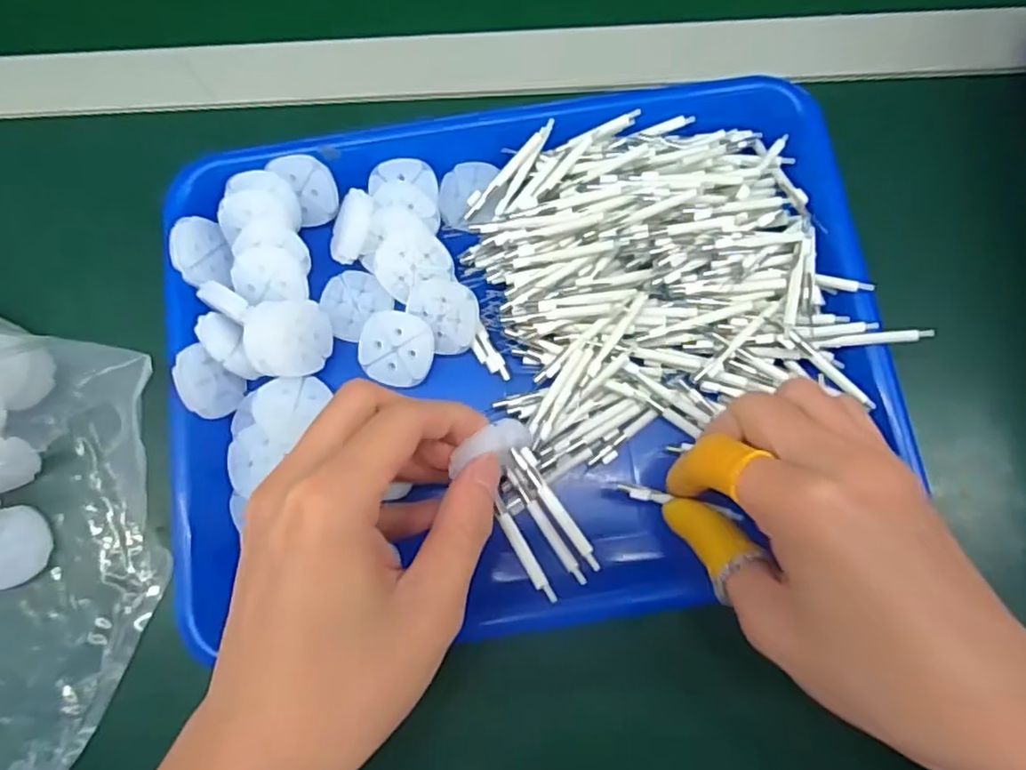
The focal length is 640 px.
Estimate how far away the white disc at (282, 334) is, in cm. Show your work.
Opposite edges: (242, 340), (333, 340)
True size ~ 4.2 cm
Size in pixels = 333 - 242 = 91 px
Depth = focal length * true size / size in pixels = 640 * 4.2 / 91 = 29.5 cm
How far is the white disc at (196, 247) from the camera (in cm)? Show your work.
Opposite edges: (198, 216), (198, 287)
True size ~ 3.4 cm
Size in pixels = 287 - 216 = 71 px
Depth = focal length * true size / size in pixels = 640 * 3.4 / 71 = 30.6 cm
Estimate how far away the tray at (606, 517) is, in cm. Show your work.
Opposite edges: (170, 456), (890, 350)
True size ~ 34.5 cm
Size in pixels = sqrt((890 - 170)**2 + (456 - 350)**2) = 728 px
Depth = focal length * true size / size in pixels = 640 * 34.5 / 728 = 30.3 cm
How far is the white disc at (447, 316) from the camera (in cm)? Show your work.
Opposite edges: (441, 277), (441, 355)
True size ~ 3.8 cm
Size in pixels = 355 - 277 = 78 px
Depth = focal length * true size / size in pixels = 640 * 3.8 / 78 = 31.2 cm
